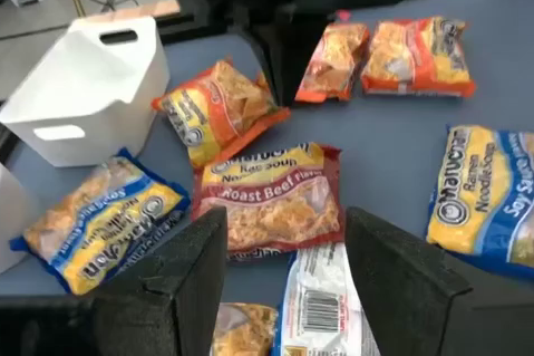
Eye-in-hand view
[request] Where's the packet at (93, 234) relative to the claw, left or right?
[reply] left
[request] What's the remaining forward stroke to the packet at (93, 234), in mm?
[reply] 179 mm
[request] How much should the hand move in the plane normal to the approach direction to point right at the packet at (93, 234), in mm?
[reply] left 153 mm / down 117 mm
